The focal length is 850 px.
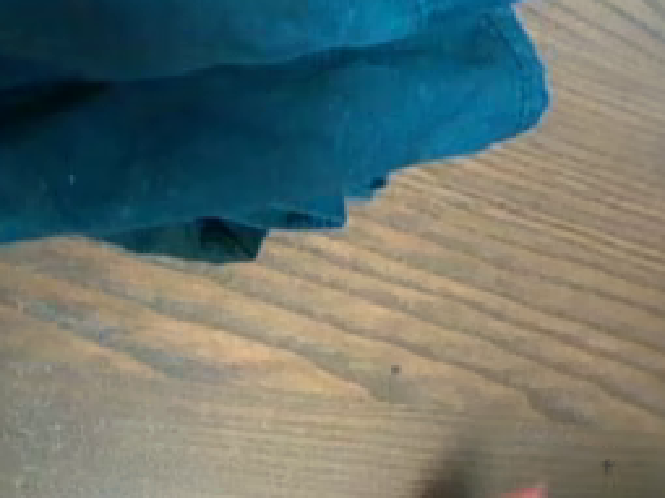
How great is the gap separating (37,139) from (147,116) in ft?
0.09

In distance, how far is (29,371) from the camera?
28.0 centimetres

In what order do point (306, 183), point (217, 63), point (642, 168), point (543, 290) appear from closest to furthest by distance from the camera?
point (217, 63) < point (306, 183) < point (543, 290) < point (642, 168)

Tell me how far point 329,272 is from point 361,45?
127 millimetres

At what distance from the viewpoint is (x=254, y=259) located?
324mm

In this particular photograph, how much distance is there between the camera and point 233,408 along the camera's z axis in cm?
31.0

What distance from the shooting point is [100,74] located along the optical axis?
0.670 ft

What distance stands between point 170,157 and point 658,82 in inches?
12.71

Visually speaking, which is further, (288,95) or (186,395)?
(186,395)

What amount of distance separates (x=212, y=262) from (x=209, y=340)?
32 mm

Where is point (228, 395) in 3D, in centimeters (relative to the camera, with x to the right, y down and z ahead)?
(-3.8, 5.3, 31.0)

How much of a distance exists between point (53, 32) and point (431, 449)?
22.7 cm

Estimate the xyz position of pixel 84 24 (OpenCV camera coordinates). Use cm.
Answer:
(-5.6, -5.1, 19.4)

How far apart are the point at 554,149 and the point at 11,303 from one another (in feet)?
0.83

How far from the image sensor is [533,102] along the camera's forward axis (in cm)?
25.4

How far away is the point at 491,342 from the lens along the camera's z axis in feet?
1.21

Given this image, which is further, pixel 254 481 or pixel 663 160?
pixel 663 160

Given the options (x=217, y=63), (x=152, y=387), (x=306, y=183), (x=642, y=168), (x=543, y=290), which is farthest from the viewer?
(x=642, y=168)

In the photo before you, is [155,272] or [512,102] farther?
[155,272]

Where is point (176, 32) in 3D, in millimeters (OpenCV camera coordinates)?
(-37, -52, 204)

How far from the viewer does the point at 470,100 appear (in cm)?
24.7

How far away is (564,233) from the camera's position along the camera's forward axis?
15.71 inches

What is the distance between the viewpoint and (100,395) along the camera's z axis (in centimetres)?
28.9
